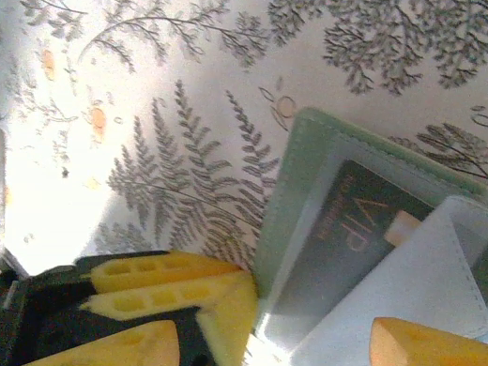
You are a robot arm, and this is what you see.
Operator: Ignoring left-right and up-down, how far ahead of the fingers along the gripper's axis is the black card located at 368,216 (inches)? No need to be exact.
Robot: Approx. 1 in.
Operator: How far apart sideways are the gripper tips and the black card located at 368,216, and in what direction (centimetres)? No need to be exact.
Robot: My estimate is 3 cm to the right.
